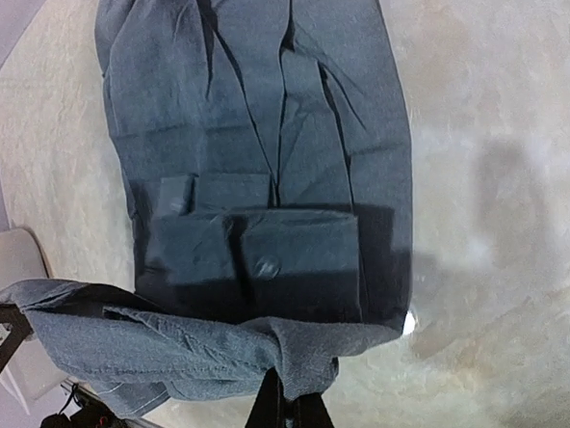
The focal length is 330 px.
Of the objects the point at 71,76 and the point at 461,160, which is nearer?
the point at 461,160

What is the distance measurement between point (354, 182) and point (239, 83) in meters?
0.104

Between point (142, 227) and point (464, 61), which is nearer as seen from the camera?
point (464, 61)

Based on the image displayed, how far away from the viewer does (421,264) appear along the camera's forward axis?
0.675 ft

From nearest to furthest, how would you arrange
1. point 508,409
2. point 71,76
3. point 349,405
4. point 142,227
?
point 508,409, point 349,405, point 142,227, point 71,76

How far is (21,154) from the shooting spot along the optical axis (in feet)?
1.470

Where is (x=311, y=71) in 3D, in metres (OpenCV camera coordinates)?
(0.017, -0.093, 0.201)

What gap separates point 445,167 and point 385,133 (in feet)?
0.142

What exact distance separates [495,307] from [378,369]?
0.103 m

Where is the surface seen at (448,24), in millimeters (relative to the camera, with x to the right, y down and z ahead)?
(102, -118, 165)

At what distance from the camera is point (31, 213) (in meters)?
0.464

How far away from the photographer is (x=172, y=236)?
0.256 m

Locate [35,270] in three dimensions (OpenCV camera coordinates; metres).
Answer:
(-0.430, 0.097, 0.447)

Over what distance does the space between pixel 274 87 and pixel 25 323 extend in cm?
22.4

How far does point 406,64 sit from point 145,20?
0.589 ft

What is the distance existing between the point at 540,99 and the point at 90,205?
17.75 inches

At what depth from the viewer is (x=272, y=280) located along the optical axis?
22.4 centimetres

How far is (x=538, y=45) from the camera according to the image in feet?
0.464

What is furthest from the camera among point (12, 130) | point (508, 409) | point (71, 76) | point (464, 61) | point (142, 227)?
point (12, 130)

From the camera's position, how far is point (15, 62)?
1.390 ft

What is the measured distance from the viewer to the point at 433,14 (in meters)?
0.167

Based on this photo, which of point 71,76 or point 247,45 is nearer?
point 247,45

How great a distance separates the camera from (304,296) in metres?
0.213
